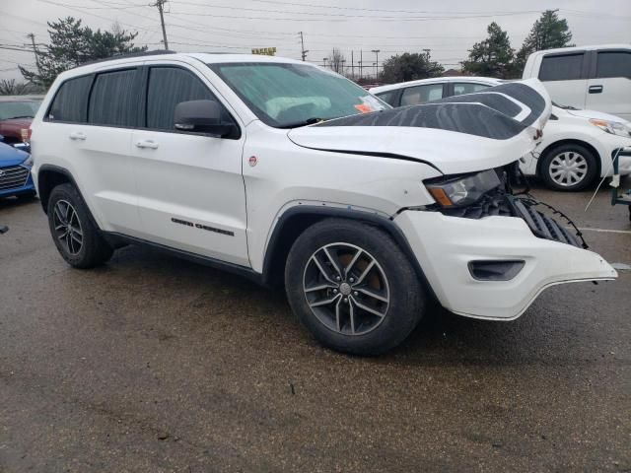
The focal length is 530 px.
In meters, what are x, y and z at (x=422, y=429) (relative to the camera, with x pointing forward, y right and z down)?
(2.46, 0.50, 0.90)

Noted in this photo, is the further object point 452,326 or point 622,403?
point 452,326

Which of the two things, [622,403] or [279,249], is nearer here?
[622,403]

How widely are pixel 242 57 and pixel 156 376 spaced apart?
7.76ft

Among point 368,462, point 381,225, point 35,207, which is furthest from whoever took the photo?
point 35,207

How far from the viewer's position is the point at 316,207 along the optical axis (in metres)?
2.91

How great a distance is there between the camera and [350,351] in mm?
3047

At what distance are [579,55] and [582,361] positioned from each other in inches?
321

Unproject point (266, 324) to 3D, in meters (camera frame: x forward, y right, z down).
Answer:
(3.62, -0.34, 0.61)

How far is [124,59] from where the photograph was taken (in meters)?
4.23

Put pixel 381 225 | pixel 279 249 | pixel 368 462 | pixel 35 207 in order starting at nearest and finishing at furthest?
1. pixel 368 462
2. pixel 381 225
3. pixel 279 249
4. pixel 35 207

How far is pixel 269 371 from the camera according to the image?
3016 mm

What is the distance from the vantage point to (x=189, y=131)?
345 centimetres

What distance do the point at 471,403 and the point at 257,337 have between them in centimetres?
143

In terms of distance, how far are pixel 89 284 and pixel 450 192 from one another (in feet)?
11.0

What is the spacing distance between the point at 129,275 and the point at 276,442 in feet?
9.38

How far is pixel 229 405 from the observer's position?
2.70 m

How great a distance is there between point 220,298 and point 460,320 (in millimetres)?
1819

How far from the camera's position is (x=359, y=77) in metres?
52.1

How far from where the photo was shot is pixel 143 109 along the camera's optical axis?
3953 mm

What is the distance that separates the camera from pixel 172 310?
3910 millimetres

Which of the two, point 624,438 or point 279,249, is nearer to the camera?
point 624,438

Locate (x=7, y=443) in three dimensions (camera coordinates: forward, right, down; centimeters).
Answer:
(247, -145, 98)
